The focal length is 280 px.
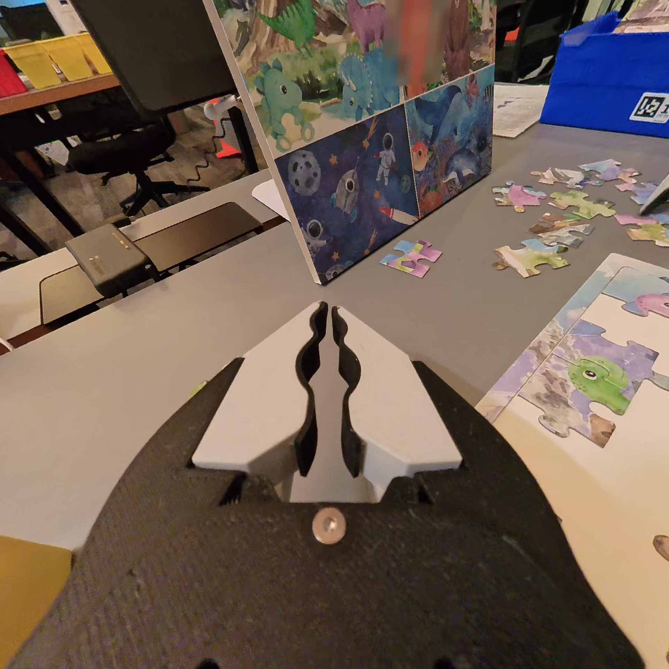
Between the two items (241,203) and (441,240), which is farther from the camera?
(241,203)

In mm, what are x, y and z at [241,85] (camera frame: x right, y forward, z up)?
(-61, 185, 164)

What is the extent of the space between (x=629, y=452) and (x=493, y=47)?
40.3 centimetres

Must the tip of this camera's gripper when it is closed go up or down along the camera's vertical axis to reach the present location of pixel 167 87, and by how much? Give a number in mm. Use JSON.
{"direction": "up", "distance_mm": 145}

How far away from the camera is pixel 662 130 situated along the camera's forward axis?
1.246ft

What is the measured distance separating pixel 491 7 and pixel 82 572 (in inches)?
18.96

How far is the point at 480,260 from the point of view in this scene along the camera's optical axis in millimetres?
271

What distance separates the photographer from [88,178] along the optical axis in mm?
2613

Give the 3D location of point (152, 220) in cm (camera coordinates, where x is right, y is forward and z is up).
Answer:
(-26.0, 40.0, 16.3)

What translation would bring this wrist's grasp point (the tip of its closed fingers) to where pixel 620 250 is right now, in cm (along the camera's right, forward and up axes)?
(26.3, 10.6, 6.3)

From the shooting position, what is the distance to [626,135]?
0.402 meters

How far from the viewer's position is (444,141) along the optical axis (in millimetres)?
307

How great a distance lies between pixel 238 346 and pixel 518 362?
0.710 ft

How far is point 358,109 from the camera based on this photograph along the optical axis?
23.5 centimetres

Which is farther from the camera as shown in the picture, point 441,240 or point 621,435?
point 441,240

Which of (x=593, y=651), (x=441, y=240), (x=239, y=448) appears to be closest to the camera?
(x=593, y=651)

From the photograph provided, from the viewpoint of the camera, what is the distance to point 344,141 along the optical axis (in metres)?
0.237

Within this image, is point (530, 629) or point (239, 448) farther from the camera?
point (239, 448)

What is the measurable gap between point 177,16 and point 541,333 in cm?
32.2

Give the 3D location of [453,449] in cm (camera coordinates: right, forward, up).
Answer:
(2.9, 6.7, -2.8)

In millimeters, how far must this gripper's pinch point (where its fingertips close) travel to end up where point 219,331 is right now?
143

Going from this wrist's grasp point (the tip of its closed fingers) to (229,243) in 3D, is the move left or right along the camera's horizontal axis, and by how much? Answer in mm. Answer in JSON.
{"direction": "left", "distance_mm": 133}

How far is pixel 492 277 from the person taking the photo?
0.838 ft

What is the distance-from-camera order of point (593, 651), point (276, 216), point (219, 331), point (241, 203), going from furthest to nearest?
point (241, 203), point (276, 216), point (219, 331), point (593, 651)

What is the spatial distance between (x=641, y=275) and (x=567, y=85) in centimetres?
37.7

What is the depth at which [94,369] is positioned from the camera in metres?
0.239

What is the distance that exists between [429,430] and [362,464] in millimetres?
19
